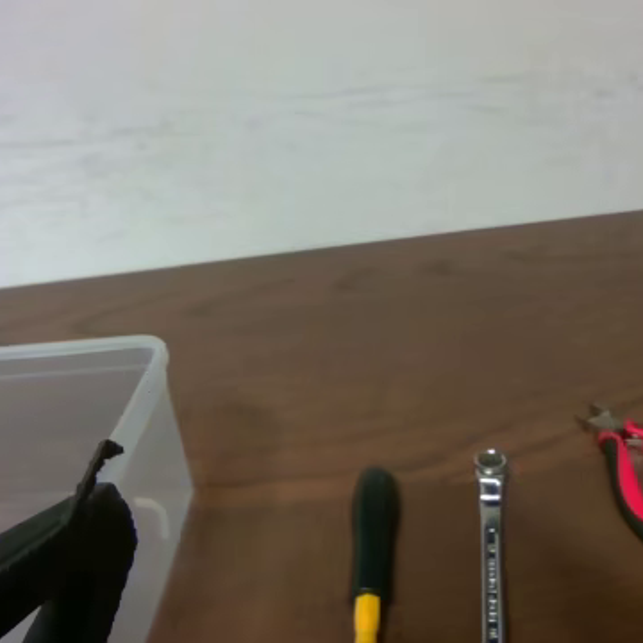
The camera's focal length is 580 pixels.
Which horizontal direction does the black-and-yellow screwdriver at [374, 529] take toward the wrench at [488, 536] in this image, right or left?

Right

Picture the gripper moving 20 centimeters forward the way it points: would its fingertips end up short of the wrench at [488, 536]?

Nope

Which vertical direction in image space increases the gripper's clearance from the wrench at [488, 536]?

Up

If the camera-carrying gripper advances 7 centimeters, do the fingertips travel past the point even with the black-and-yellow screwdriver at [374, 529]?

Nope

